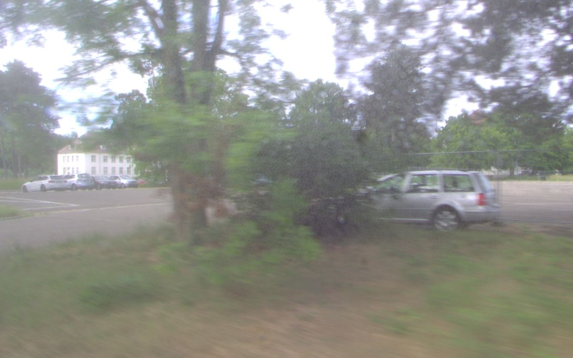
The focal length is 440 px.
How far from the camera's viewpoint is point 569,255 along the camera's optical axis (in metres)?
5.74

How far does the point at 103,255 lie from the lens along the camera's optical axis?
732 centimetres

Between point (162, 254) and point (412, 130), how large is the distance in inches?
192

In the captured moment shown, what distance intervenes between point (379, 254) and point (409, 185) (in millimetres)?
3717

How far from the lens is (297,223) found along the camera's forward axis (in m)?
3.95

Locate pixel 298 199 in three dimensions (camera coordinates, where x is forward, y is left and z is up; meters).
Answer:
(4.07, -0.12, -0.18)

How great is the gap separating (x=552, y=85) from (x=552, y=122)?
33.3 inches

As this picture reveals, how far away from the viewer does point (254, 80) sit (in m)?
10.0

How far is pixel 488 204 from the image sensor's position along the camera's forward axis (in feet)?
31.0

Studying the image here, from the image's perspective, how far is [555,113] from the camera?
10.1 m

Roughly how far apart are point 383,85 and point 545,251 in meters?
3.97

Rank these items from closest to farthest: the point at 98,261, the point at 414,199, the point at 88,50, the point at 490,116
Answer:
the point at 88,50 < the point at 98,261 < the point at 414,199 < the point at 490,116

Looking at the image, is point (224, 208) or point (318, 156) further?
point (318, 156)

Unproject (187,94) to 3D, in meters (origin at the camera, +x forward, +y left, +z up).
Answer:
(7.61, 1.64, 1.37)

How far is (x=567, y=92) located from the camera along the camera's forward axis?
11.2m

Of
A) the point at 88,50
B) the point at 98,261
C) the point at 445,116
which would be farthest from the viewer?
the point at 445,116

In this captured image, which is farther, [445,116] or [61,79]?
[445,116]

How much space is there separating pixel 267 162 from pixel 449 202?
14.7 ft

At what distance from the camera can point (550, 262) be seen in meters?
5.49

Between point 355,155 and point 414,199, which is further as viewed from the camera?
point 414,199

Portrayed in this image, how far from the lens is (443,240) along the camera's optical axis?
8.10m

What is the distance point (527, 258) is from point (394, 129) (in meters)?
2.93

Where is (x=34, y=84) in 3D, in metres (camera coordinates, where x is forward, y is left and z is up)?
(57.84, 30.91, 11.27)
